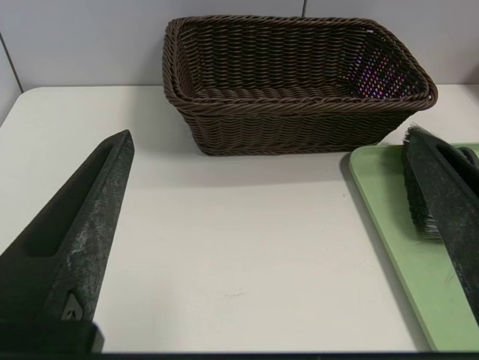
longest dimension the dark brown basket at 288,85 About 29.4 centimeters, I think.
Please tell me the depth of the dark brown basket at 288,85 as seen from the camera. I'd estimate 55.2 centimeters.
